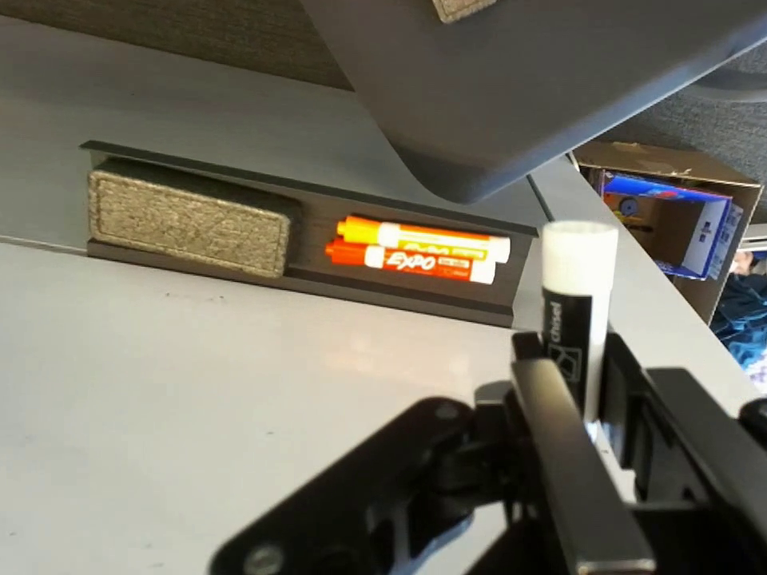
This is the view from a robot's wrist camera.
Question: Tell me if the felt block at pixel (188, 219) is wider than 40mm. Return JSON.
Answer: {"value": true}

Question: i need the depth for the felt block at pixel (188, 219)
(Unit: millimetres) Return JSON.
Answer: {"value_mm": 389}

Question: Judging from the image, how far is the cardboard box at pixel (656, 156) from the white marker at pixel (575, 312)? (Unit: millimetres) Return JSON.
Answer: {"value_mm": 1171}

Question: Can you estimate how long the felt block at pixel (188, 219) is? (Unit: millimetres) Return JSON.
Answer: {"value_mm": 131}

